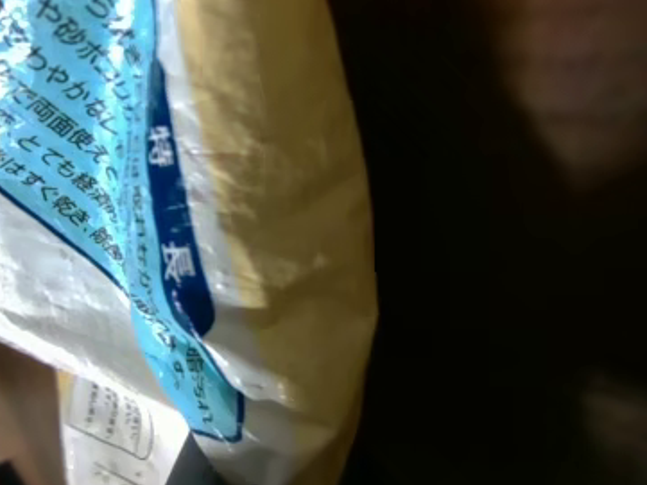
Quick sanity check: the surface at (273, 450) more than 9 centimeters out from the camera? -> no
Is the surface at (258, 371) in excess of 4 centimeters from the lens? -> yes
In this picture, how far from the camera is the surface at (228, 478)? (Unit: centimeters) Round it. Number only. -> 7
how far away is the surface at (248, 412) from the camera in this shot
(Unit: centimeters) Round it. Number only. -> 7
what depth is the surface at (266, 460) at
(Unit: centimeters) Round it. Number only. -> 7
